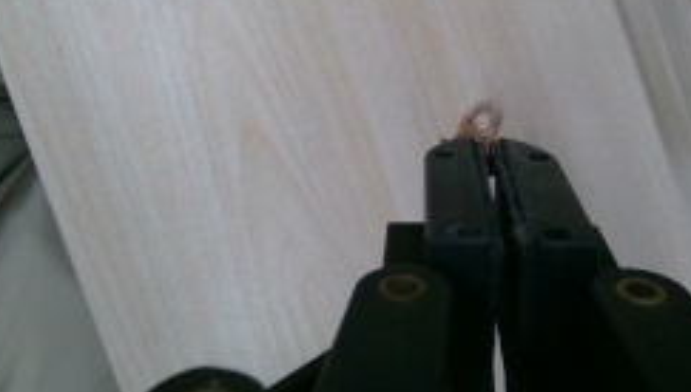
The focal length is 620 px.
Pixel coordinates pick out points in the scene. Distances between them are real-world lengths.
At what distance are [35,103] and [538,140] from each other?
16.3 cm

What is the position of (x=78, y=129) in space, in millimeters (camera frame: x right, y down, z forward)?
(-85, -22, 210)

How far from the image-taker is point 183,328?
215mm

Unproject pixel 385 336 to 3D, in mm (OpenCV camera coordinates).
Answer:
(4, 14, 65)

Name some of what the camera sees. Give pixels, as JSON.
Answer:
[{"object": "small brownish ring", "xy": [476, 117]}]

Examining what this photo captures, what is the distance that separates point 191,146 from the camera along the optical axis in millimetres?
207

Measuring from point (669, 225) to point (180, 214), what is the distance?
15.9cm

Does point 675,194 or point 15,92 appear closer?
point 675,194

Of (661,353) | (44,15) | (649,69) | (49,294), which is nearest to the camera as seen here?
(661,353)

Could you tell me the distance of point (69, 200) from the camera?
214 mm

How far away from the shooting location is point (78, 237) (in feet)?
0.705

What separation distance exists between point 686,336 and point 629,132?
14.5 cm

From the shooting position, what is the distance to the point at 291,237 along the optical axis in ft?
0.679

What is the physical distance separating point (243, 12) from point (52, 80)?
65mm

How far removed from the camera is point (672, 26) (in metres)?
0.184

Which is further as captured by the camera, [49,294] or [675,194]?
[49,294]

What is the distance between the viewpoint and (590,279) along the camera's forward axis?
0.073m

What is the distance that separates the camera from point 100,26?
0.675 ft
